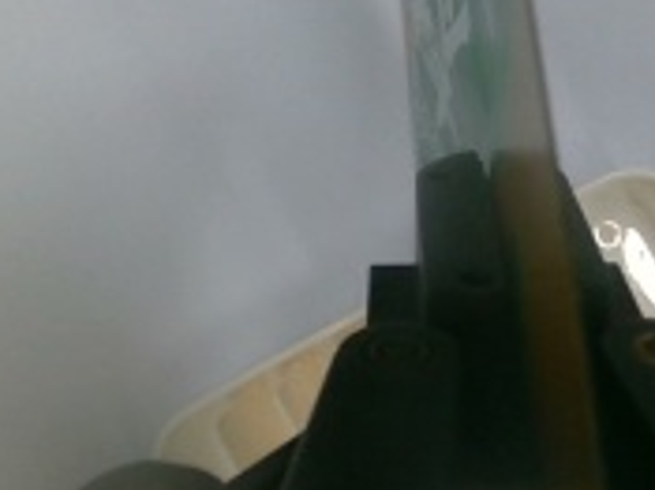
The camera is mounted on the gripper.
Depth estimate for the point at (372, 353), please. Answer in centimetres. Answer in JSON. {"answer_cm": 7.5}
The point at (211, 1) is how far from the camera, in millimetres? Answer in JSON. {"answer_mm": 351}
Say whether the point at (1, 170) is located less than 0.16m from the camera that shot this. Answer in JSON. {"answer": false}
